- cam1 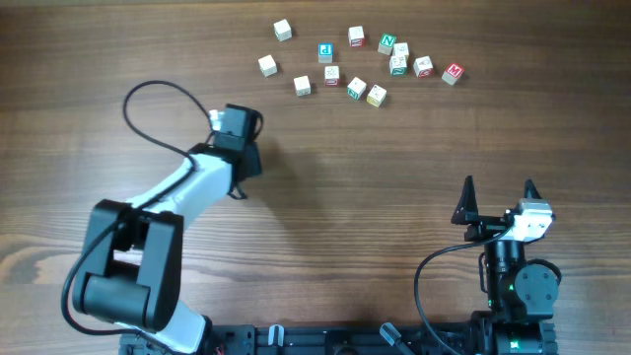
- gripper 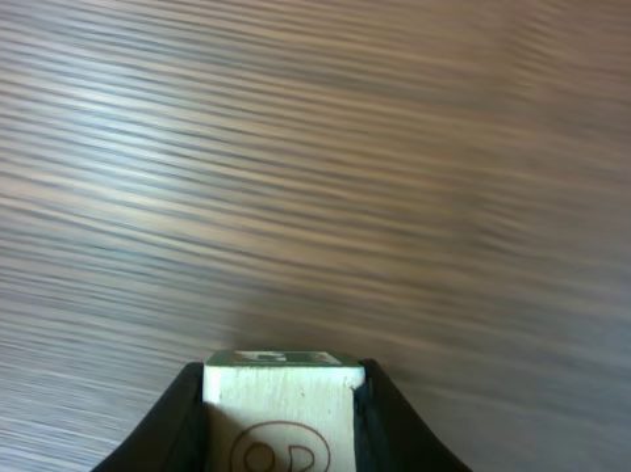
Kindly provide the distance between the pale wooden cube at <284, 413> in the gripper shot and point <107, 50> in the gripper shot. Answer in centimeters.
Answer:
10cm
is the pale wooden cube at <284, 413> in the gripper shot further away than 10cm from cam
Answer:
No
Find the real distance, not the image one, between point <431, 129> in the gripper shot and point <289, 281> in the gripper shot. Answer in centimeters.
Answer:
5cm
